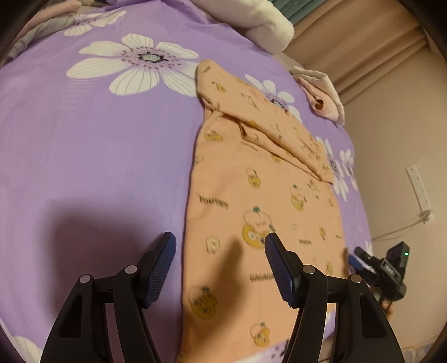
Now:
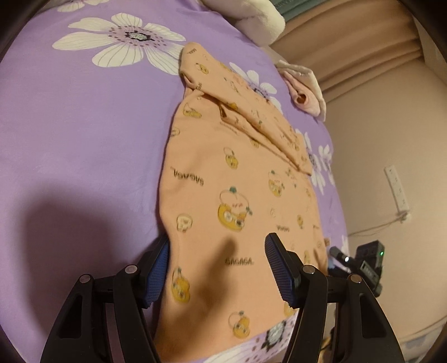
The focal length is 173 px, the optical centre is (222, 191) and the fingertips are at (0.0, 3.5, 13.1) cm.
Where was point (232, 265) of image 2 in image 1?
[256, 281]
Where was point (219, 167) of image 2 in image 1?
[242, 188]
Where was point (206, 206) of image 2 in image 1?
[231, 228]
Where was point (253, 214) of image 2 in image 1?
[276, 231]
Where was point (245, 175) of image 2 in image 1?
[268, 193]
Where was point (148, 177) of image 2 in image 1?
[176, 205]
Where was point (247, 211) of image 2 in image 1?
[270, 229]
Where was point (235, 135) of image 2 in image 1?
[256, 153]
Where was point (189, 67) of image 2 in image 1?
[206, 88]
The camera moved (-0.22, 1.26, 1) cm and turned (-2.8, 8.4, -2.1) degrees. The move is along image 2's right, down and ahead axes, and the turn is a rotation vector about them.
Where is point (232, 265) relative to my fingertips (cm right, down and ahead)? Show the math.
Match in image 1: (256, 281)
Lens distortion: too large to triangulate
Estimated depth ~ 13.5 cm
Right of the camera ~ 0.8 cm
Down from the camera ~ 6.2 cm
From the fingertips = (right, down, depth) - fingertips = (0.8, 6.2, 13.5) - (0.0, 3.5, 13.1) = (0.8, 2.7, 0.4) cm
Between the fingers? no
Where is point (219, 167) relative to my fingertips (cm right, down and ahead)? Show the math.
Match in image 1: (242, 188)
Lens distortion: small
With the camera's turn undone = (242, 188) rotated by (2.8, -8.4, 2.1) degrees = (217, 180)
Shift in y = 180 - 167 = 13 px
Pixels from centre = 180 - 191 = -11 px
Depth = (focal length * move down - pixels from centre * move ahead) / shift = (173 * 1.26 - (-11) * 1) / 13 = (217.98 - (-11)) / 13 = 228.98 / 13 = 17.6 cm
Right of the camera = (x - centre x) * depth / focal length = (219 - 222) * 17.6 / 173 = -0.3 cm
Down from the camera = (y - centre y) * depth / focal length = (167 - 191) * 17.6 / 173 = -2.4 cm
From the fingertips = (right, down, depth) - fingertips = (-0.3, -2.4, 17.6) - (0.0, 3.5, 13.1) = (-0.3, -5.9, 4.5) cm
Between the fingers? no
